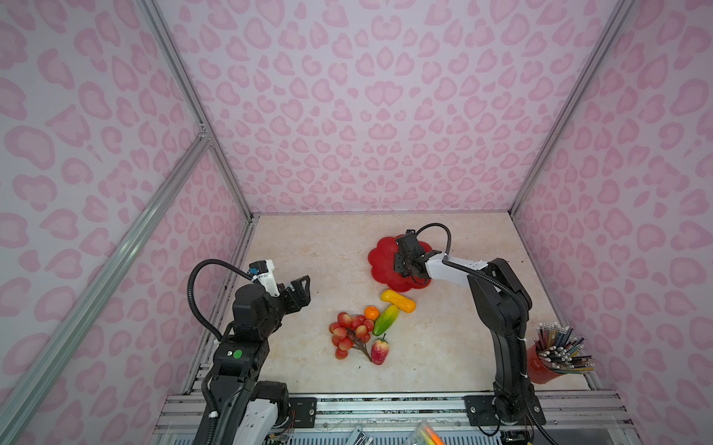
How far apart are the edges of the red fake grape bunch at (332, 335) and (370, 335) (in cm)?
11.5
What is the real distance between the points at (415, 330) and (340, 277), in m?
0.324
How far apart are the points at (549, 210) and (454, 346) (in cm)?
63.8
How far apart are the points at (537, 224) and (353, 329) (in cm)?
85.1
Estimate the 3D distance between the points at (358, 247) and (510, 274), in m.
0.633
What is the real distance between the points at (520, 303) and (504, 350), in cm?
12.0
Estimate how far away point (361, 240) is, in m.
1.145
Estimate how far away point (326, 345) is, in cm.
86.6
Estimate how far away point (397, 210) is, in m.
1.263
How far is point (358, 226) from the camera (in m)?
1.188
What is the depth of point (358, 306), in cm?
95.4
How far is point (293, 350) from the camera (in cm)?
86.0
